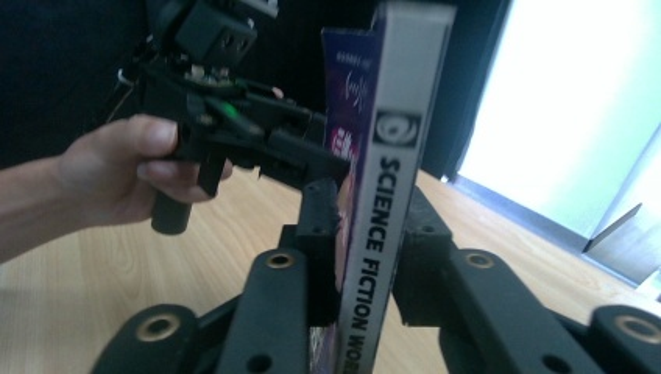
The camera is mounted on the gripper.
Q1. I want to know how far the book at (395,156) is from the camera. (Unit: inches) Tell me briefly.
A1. That's 2.1 inches.

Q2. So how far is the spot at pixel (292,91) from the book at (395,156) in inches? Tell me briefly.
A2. Estimated: 53.5 inches.

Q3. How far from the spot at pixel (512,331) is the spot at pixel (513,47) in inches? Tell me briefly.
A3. About 75.4 inches apart.

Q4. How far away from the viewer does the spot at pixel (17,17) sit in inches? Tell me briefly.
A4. Approximately 31.1 inches.

